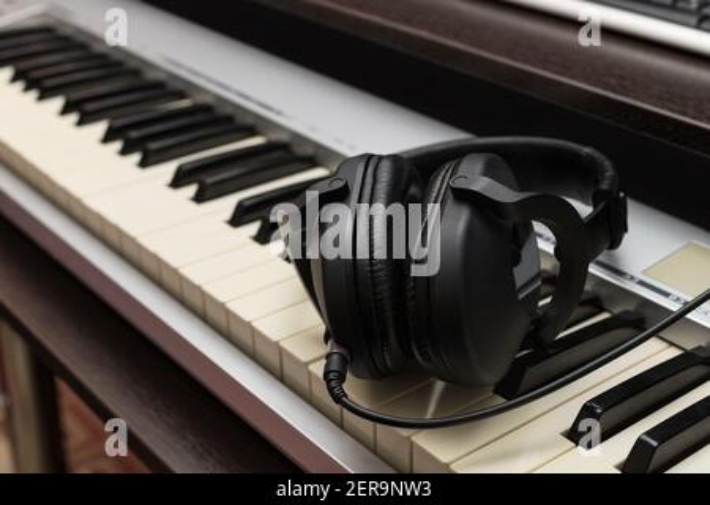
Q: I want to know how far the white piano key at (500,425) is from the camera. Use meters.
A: Its depth is about 0.686 m.
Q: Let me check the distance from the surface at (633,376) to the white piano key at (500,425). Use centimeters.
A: approx 6.8 cm
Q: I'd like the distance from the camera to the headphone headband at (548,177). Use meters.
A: Looks like 0.790 m.
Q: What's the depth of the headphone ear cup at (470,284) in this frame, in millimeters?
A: Its depth is about 646 mm.
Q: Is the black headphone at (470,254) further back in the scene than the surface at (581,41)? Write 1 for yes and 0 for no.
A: 0
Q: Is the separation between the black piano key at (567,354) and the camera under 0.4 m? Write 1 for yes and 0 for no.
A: 0
